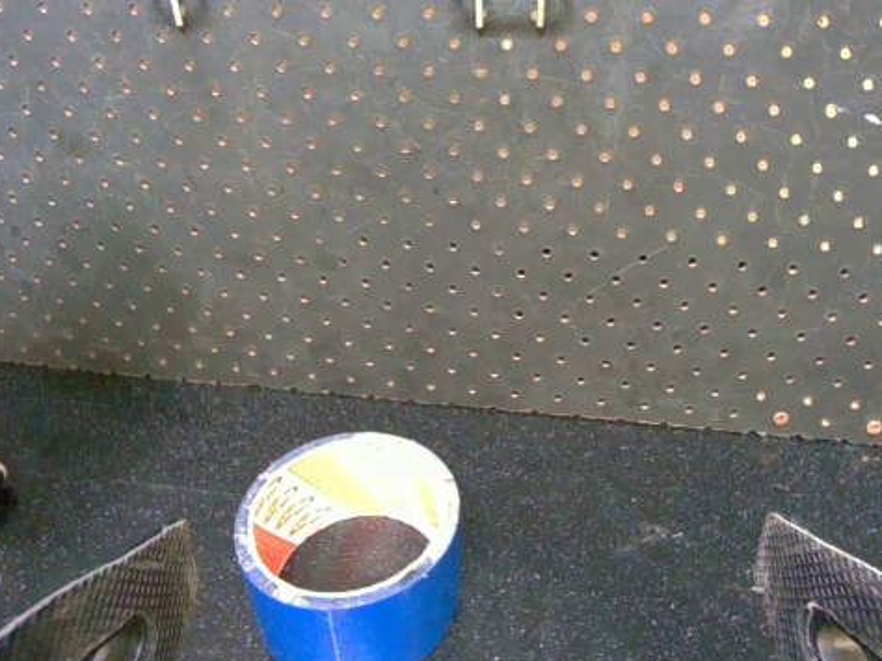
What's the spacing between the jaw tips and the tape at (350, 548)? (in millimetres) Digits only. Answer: 206
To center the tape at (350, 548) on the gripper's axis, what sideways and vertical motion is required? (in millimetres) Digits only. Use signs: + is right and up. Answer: (-62, -147)
